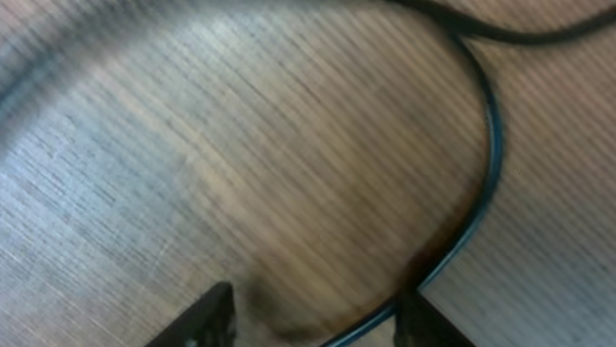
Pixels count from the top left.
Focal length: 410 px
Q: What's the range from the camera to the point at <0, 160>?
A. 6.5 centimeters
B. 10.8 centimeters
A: B
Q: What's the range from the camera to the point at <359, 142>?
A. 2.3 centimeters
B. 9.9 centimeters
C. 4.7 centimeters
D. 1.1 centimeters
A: B
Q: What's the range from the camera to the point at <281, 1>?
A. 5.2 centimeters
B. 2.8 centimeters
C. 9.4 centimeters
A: C
